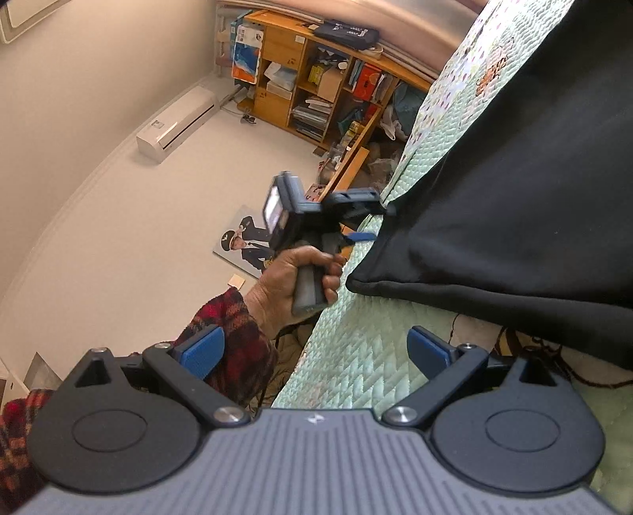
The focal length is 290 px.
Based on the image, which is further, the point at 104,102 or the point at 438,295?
the point at 104,102

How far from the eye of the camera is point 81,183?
1711 millimetres

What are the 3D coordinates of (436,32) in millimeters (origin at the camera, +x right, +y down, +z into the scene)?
(800, -1520, 1406)

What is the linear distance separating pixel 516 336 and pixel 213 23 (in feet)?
10.35

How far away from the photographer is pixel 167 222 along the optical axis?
1846mm

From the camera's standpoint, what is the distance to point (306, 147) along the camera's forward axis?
245.5 cm

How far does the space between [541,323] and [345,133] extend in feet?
7.88

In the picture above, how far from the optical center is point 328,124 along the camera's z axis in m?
2.22

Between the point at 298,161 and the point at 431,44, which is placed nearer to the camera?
the point at 431,44

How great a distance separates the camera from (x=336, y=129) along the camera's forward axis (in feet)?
7.57

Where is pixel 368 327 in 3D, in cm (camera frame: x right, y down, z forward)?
(5.5, 7.2, 30.2)

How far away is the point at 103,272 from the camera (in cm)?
159.2

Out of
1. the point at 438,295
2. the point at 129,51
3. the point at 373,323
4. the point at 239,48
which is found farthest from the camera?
the point at 239,48

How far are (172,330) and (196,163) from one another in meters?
1.29

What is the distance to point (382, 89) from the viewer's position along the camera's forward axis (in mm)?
1817

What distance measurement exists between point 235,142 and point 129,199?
39.16 inches

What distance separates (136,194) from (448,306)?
227.1 cm

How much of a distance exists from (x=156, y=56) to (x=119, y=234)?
1.48 meters

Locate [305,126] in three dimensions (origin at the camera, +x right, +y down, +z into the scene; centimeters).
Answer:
(-9.9, -116.9, 239.3)

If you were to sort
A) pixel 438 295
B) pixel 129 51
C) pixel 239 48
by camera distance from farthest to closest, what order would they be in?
pixel 239 48
pixel 129 51
pixel 438 295

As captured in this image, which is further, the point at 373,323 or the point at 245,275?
the point at 245,275

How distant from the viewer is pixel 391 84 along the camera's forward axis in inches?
69.32

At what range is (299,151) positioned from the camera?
7.910 ft
